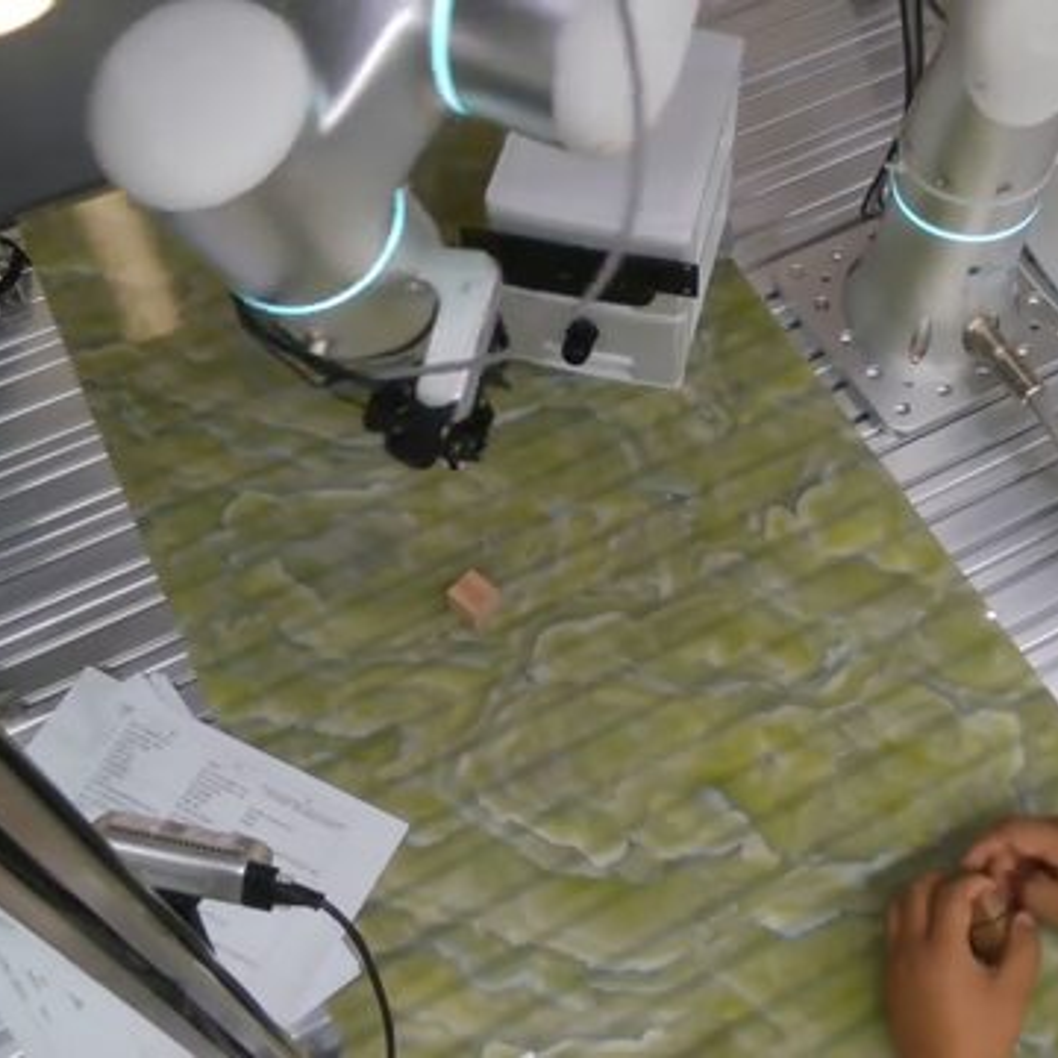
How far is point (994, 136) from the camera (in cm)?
101.9
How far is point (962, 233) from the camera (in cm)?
111.0
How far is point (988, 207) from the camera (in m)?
1.08
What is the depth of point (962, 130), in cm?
102.5
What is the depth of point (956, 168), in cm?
105.6
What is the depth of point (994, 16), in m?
0.92
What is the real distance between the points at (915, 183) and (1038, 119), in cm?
12.0
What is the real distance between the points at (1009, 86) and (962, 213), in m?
0.13
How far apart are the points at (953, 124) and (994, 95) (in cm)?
4.9
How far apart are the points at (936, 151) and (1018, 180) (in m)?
0.07
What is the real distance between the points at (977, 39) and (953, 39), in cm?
4.2
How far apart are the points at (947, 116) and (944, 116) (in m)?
0.003
